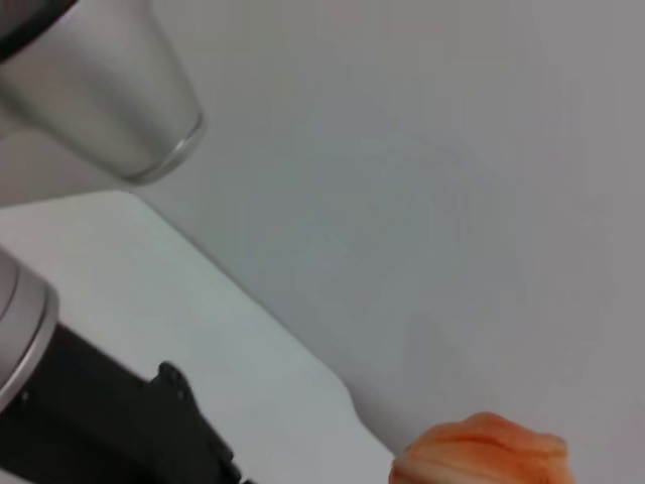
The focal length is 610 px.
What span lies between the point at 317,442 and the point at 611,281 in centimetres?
26.2

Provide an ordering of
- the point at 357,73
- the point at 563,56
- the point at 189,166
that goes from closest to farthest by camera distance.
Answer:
the point at 563,56, the point at 357,73, the point at 189,166

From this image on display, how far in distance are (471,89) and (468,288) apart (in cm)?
14.4

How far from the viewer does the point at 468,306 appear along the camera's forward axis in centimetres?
45.9

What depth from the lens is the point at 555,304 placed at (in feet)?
1.350

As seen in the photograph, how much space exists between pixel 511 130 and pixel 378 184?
121mm

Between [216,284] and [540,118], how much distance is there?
0.375 metres

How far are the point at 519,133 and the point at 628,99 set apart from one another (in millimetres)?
69

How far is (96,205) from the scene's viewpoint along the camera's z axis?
69.7 centimetres

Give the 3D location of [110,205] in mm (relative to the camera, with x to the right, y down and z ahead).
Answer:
(-252, -44, 706)

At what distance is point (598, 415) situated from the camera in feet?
1.344

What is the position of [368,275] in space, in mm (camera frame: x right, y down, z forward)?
(33, 28, 521)

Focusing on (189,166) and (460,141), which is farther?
(189,166)

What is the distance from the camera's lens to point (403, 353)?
20.28 inches

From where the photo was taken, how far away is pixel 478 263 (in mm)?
445

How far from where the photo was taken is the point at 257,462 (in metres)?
0.471

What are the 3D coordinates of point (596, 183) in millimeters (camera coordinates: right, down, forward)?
(162, -37, 375)

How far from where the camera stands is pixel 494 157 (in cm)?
41.8

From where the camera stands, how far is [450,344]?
47.9 cm

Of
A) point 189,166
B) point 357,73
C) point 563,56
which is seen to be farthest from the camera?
point 189,166

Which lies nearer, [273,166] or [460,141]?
[460,141]

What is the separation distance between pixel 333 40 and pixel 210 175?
0.214 m
